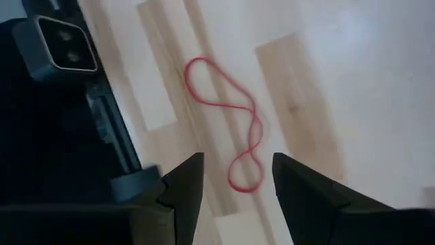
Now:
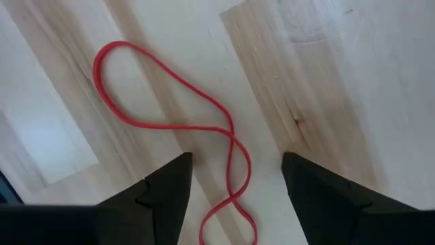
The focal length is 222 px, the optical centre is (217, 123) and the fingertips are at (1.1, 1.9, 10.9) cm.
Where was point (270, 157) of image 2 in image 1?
[275, 128]
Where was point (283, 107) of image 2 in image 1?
[283, 100]
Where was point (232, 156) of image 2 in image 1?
[252, 125]
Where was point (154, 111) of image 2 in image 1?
[213, 96]
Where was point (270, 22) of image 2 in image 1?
[281, 55]
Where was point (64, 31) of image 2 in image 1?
[173, 50]
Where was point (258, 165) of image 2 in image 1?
[267, 132]
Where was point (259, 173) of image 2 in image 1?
[267, 137]
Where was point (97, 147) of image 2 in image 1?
[178, 113]
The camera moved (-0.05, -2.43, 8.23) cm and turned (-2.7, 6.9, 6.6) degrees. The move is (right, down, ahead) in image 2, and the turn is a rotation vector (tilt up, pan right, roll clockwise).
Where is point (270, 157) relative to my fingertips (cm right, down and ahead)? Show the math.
Match in image 1: (275, 128)
Lens distortion: small
Corrected for the turn = (275, 128) rotated by (2.7, -6.9, -6.6) degrees = (247, 113)
Shift in y = 113 − 157 = -44 px
Pixels from centre = 113 − 123 = -10 px
Depth = (focal length × move down − pixels from centre × move ahead) / shift = (222 × (-2.43) − (-10) × 8.23) / (-44) = (-539.46 − (-82.3)) / (-44) = -457.16 / (-44) = 10.4 cm
Right of the camera = (x − centre x) × depth / focal length = (270 − 217) × 10.4 / 222 = 2.5 cm
Down from the camera = (y − centre y) × depth / focal length = (157 − 123) × 10.4 / 222 = 1.6 cm
From the fingertips = (right, down, depth) − fingertips = (2.5, 1.6, 10.4) − (1.1, 1.9, 10.9) = (1.4, -0.3, -0.5) cm
Would closing now pinch that exact spot? yes
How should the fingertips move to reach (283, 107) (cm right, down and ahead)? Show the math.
Match in image 1: (283, 100)
Lens distortion: small
Corrected for the turn = (283, 100) rotated by (2.7, -6.9, -6.6) degrees = (252, 84)
Shift in x = 252 − 283 = -31 px
Pixels from centre = 252 − 217 = 35 px
Depth = (focal length × move right − pixels from centre × move ahead) / shift = (222 × (-0.05) − 35 × 8.23) / (-31) = (-11.1 − 288.05) / (-31) = -299.15 / (-31) = 9.6 cm
Right of the camera = (x − centre x) × depth / focal length = (283 − 217) × 9.6 / 222 = 2.9 cm
Down from the camera = (y − centre y) × depth / focal length = (107 − 123) × 9.6 / 222 = -0.7 cm
From the fingertips = (right, down, depth) − fingertips = (2.9, -0.7, 9.6) − (1.1, 1.9, 10.9) = (1.8, -2.6, -1.3) cm
Would closing now pinch that exact spot? no
